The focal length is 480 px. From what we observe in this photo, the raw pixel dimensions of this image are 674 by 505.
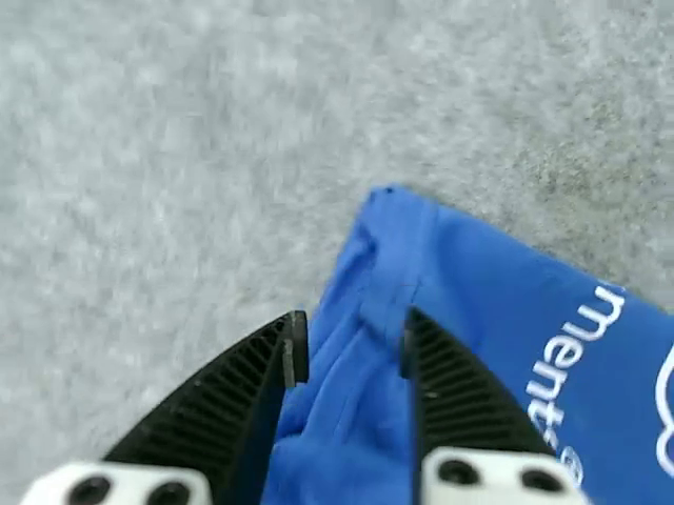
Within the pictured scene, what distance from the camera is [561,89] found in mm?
159

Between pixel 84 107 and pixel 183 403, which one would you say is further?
pixel 84 107

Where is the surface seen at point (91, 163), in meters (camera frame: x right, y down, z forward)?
(-0.078, -0.027, 0.160)

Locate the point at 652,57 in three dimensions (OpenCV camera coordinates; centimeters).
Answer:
(10.8, -6.2, 15.8)

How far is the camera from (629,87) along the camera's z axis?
15.9 cm

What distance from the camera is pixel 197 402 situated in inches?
3.63

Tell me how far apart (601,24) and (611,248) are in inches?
2.95

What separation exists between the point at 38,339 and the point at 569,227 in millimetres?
192

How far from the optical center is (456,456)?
7.7cm

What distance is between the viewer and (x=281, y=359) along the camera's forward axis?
11.4cm

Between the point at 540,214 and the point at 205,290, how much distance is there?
0.120m

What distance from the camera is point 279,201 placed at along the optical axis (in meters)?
0.163

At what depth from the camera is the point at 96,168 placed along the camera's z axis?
0.160 m

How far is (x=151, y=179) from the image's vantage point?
0.528 ft

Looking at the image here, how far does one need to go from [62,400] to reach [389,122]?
154 millimetres

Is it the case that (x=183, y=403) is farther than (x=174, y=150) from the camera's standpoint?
No

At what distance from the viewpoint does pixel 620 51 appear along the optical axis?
157mm

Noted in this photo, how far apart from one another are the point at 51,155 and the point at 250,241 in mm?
71

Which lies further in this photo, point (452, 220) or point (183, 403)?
point (452, 220)

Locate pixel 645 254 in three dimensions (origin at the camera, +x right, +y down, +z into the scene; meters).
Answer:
(0.114, 0.003, 0.171)

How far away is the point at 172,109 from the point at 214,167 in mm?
23
